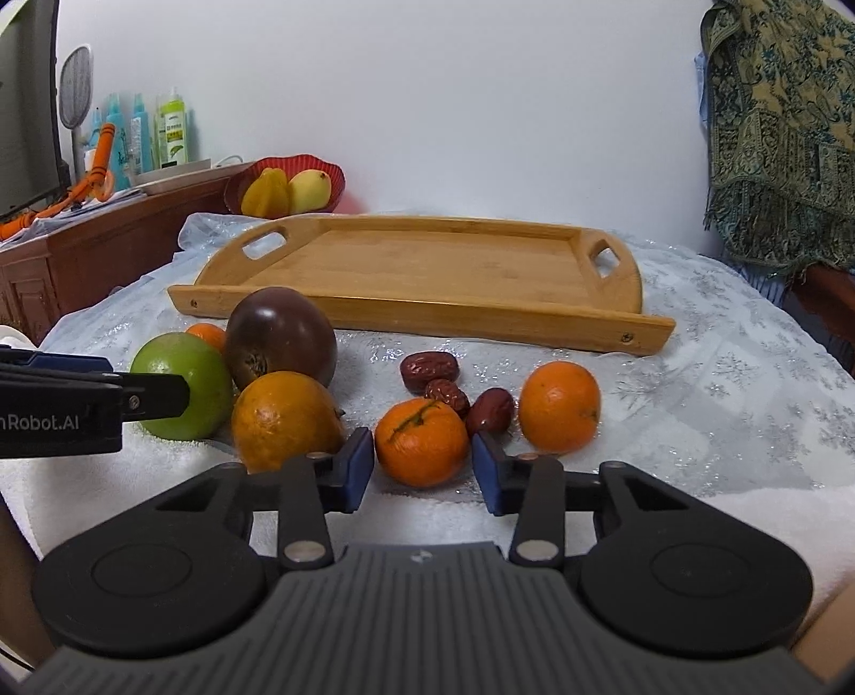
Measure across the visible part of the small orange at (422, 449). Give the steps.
Real size: about 3.5 cm
Edges: (409, 400), (433, 485)
Size in the image = sqrt((433 - 409)^2 + (485 - 400)^2) = 88 px
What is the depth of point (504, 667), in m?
0.034
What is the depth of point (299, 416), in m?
0.146
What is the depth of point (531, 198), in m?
0.708
